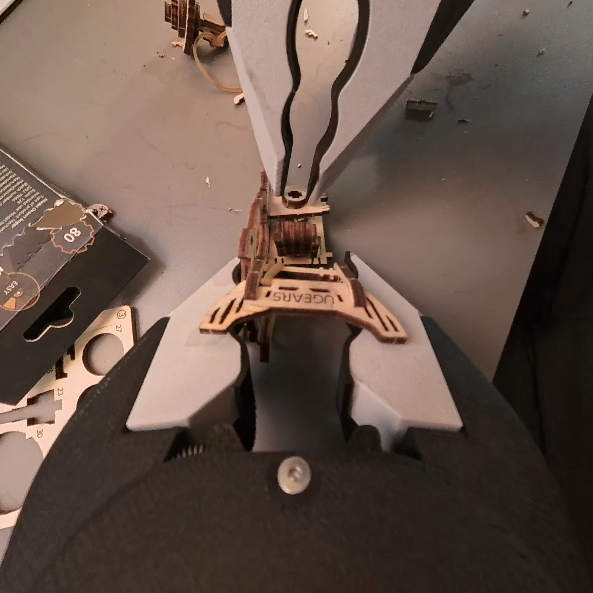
The depth of pixel (351, 23) exceeds that of pixel (305, 343) by 0.037 metres.
From the viewpoint of this photo, pixel (396, 197) is 0.158 metres away.
Comparing how far pixel (446, 425) and pixel (551, 448) are from the camera, the farther is pixel (551, 448).
The scene depth at pixel (182, 297) is 0.150 metres.
The camera is separated from pixel (142, 264) by 0.143 metres.
The actual distance between pixel (142, 264) and pixel (351, 23) is close to 0.215 metres.
